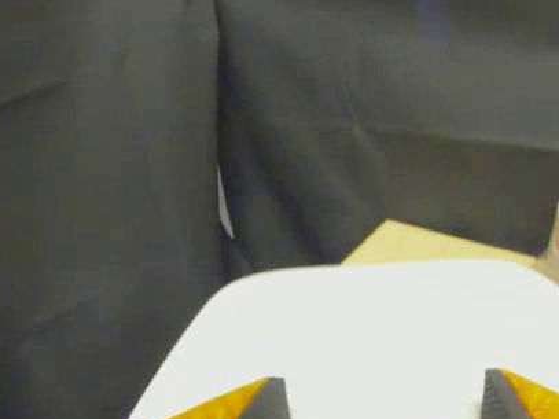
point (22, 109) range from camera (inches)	22.6
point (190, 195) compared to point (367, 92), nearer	point (367, 92)
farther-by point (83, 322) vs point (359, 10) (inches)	4.4
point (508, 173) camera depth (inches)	23.3
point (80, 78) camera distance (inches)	25.0
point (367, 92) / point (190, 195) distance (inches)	16.1
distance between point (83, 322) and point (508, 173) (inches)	30.9
